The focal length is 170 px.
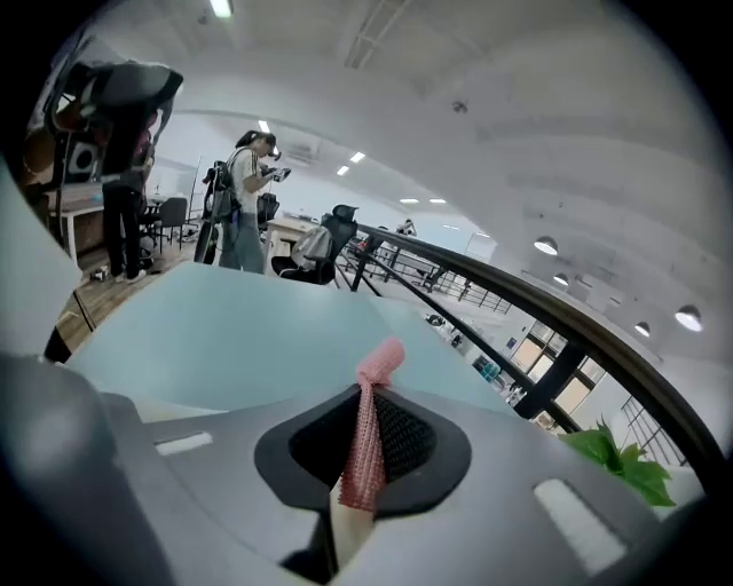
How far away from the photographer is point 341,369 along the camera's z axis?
0.273m

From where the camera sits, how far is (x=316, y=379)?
0.236 m

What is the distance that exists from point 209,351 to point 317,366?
0.544 feet

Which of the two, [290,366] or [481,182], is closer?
[290,366]

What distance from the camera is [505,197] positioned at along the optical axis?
3240 millimetres

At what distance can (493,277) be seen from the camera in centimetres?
46.4

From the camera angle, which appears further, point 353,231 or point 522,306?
point 353,231

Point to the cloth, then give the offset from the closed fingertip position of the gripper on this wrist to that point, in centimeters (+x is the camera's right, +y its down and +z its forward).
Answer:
(367, 442), offset (0.8, 2.9, -2.4)

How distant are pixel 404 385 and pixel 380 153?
3404mm

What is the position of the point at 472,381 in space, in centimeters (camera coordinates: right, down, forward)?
(25.5, 19.7, 34.9)

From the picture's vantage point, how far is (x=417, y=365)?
34.9 centimetres

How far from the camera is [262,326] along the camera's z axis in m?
0.290

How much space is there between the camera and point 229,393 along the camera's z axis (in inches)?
6.36

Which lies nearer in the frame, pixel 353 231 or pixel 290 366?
pixel 290 366

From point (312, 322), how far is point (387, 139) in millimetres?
3351

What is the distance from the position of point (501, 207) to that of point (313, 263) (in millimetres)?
4841

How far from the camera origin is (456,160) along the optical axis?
261.7 centimetres

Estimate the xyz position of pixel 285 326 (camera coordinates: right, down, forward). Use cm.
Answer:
(-15.2, 5.5, 31.6)
